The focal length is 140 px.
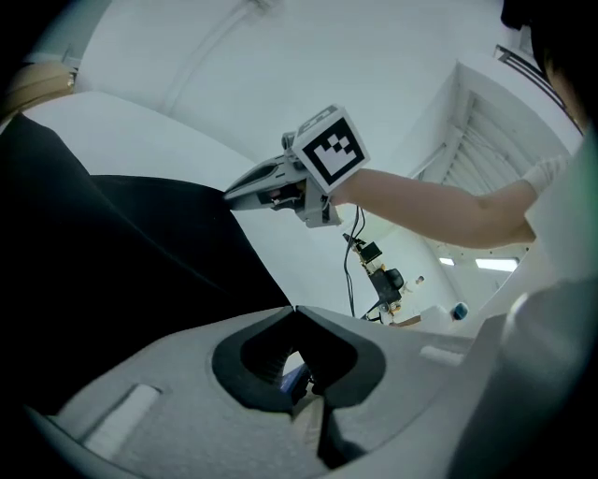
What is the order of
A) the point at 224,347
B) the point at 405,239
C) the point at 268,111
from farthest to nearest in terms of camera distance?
the point at 405,239 > the point at 268,111 > the point at 224,347

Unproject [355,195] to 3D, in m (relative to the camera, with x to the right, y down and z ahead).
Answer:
(0.086, -0.062, 0.195)

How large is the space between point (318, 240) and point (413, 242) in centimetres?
518.7

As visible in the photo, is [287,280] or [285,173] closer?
[285,173]

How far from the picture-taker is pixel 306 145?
118 millimetres

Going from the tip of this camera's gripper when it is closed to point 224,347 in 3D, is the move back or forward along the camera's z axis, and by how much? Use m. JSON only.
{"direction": "back", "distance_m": 0.056}

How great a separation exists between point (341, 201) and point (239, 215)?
20.9 cm

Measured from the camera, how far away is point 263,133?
0.485m

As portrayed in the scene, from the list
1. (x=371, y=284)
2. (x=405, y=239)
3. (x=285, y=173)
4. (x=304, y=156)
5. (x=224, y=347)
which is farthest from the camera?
(x=405, y=239)

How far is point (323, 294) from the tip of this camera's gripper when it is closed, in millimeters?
245

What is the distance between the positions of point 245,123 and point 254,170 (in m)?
0.402

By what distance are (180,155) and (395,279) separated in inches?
95.64

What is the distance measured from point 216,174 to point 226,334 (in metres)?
0.346

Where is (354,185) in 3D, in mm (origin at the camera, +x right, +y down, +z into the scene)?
(83, -74, 189)

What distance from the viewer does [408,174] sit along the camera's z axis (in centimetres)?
142.8

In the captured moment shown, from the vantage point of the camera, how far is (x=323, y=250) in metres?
0.477

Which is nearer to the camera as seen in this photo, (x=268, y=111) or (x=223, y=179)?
(x=223, y=179)

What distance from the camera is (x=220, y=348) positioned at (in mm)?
52

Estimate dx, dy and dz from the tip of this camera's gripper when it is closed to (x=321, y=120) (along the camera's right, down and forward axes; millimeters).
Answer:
(16, -169, 5)

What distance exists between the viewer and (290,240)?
0.367m

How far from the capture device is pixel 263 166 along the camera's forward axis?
0.209 metres

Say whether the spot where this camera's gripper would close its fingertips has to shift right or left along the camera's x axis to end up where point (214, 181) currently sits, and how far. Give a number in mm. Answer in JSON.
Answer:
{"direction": "left", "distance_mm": 192}

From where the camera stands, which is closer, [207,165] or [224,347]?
[224,347]

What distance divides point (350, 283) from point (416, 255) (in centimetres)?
511.5

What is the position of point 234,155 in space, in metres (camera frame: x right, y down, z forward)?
(-0.215, -0.282, 0.427)

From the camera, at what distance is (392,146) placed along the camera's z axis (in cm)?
87.6

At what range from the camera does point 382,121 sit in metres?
0.642
